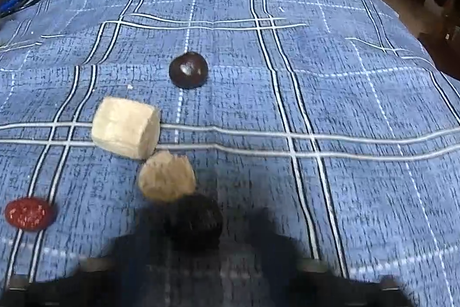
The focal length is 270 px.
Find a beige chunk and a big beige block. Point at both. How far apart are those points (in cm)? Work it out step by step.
Beige chunk: at (166, 182), depth ≈ 11.6 cm
Big beige block: at (125, 127), depth ≈ 12.2 cm
Offset across the image ≈ 3.2 cm
Depth offset = 12.2 - 11.6 = 0.6 cm
Straight-line distance = sqrt(offset across the image^2 + depth offset^2) = sqrt(3.2^2 + 0.6^2) = 3.3 cm
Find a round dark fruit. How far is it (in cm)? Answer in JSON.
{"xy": [188, 71], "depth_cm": 16.4}
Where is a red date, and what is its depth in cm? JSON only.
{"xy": [29, 214], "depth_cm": 10.6}
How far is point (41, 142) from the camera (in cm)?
14.5
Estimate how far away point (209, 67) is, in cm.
18.7
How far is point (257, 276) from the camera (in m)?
0.101
